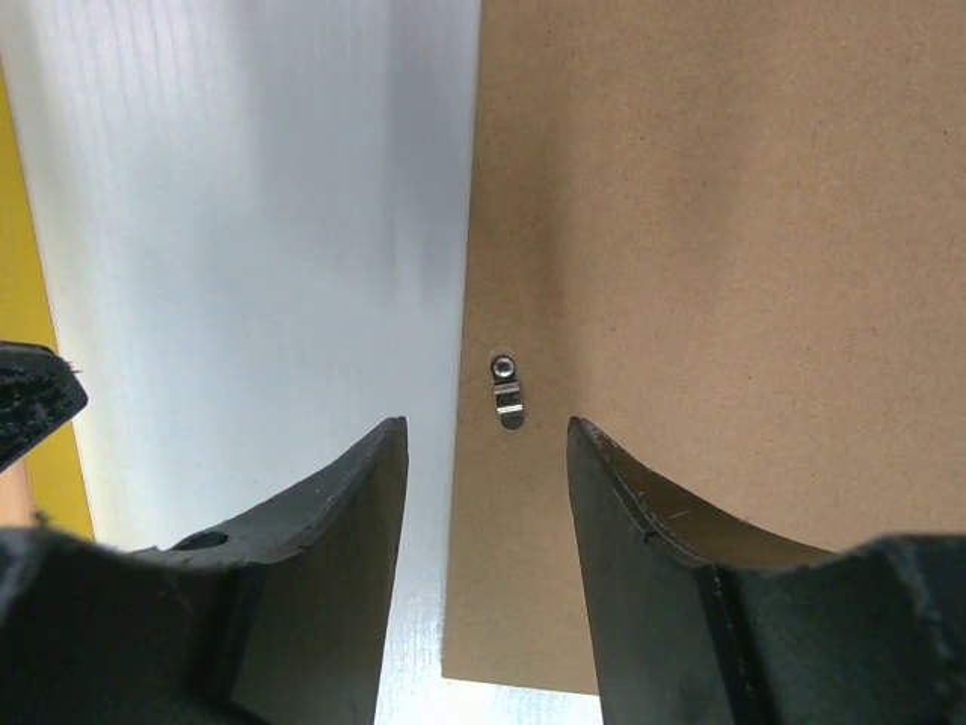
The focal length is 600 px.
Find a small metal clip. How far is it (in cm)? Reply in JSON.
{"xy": [507, 393], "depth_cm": 19.4}
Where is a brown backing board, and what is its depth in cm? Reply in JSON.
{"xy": [716, 271], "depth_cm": 18.1}
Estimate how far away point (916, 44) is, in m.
0.16
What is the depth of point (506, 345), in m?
0.19
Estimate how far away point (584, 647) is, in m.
0.21
